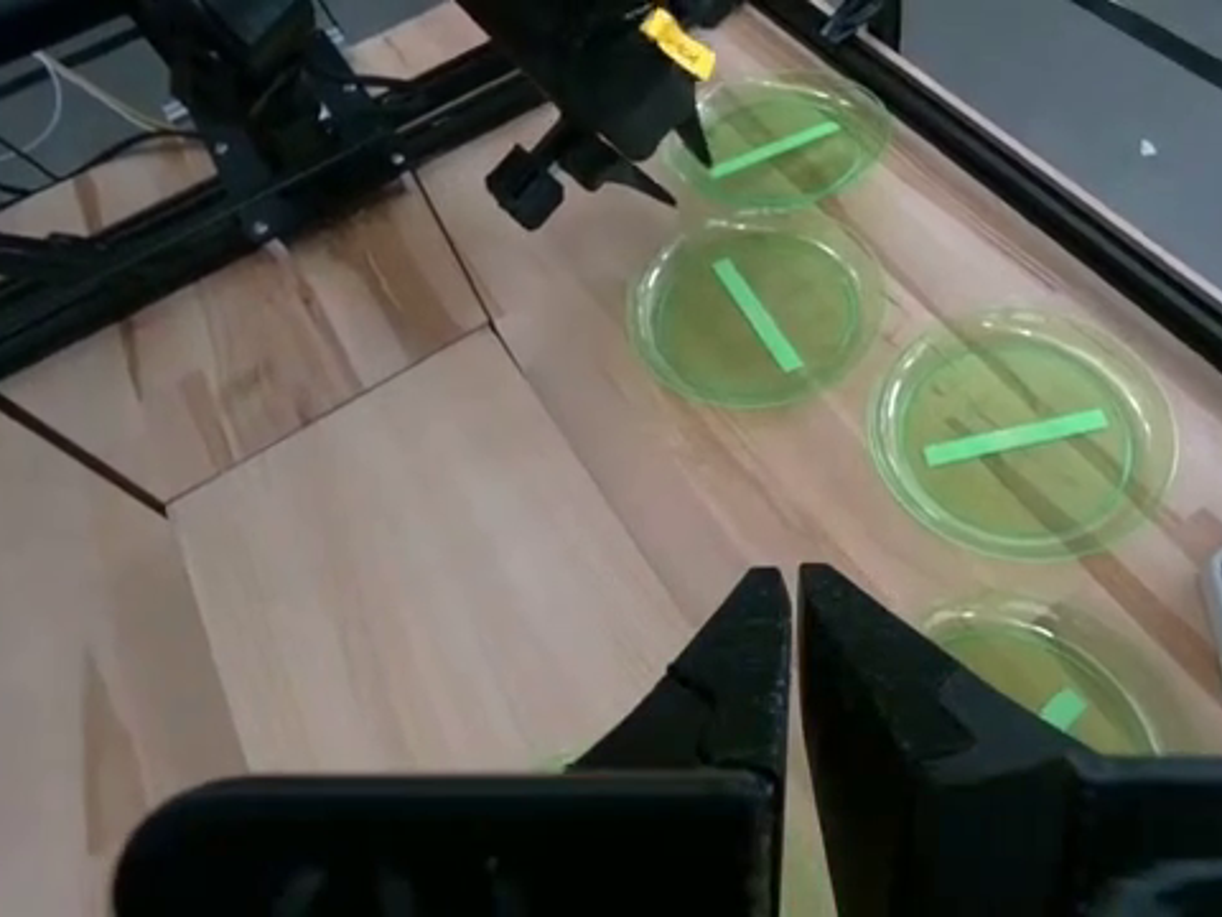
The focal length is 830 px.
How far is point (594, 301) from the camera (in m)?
0.53
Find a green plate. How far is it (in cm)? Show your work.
Pixel: (1019, 411)
Edge pixels: (871, 436), (1174, 436)
Size in pixels = 1174 - 871 = 303 px
Actual size ~ 15.9 cm
Depth = focal length * actual size / size in pixels = 830 * 15.9 / 303 = 43.6 cm
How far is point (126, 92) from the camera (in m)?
2.15
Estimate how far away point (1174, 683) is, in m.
0.38
